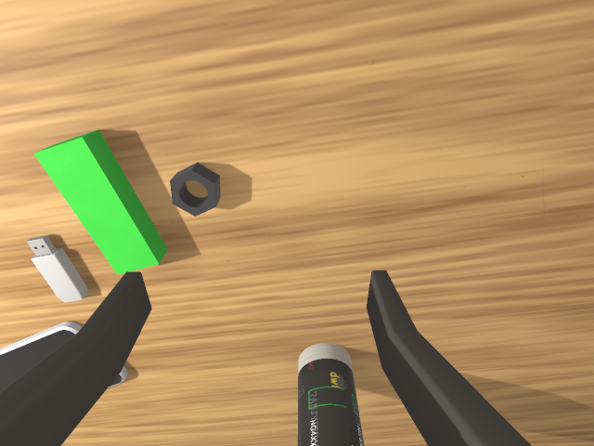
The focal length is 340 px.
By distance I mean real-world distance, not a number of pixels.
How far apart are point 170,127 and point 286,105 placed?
2.65 inches

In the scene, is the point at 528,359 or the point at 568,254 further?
the point at 528,359

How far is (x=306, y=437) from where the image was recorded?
218 mm

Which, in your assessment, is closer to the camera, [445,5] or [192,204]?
[445,5]

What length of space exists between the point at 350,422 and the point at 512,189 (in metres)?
0.180

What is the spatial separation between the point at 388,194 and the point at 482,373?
0.638 feet

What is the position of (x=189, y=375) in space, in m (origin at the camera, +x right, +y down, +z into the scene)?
(-0.093, 0.133, 0.296)

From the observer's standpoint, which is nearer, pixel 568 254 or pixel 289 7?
pixel 289 7

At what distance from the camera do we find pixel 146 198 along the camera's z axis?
8.46 inches

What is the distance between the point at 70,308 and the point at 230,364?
0.132 metres

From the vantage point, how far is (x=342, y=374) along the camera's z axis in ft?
0.830

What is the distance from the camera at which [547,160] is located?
20.1 cm

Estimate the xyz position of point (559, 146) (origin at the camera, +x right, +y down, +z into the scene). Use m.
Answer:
(0.151, -0.044, 0.197)

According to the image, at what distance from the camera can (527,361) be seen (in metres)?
0.284

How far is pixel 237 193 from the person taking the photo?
0.213m

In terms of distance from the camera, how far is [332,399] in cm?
23.3

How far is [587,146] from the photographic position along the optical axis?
0.197 metres
